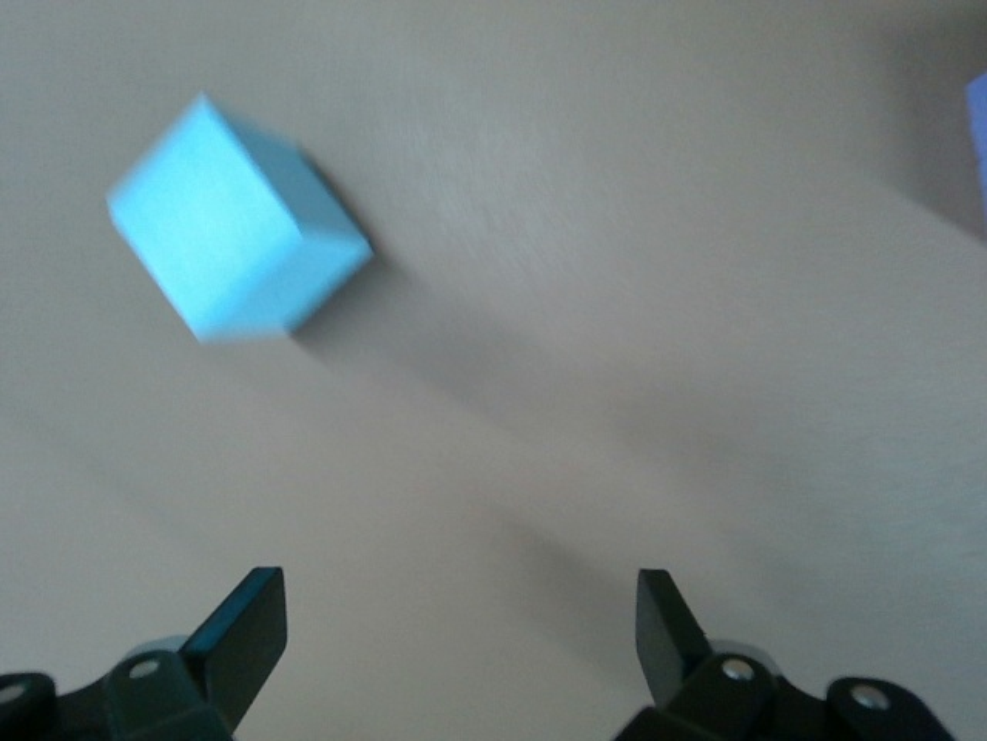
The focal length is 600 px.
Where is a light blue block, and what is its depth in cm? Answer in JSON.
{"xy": [224, 212], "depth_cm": 21.5}
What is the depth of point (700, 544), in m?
0.25
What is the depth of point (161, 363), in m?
0.30
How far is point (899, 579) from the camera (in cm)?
23.3
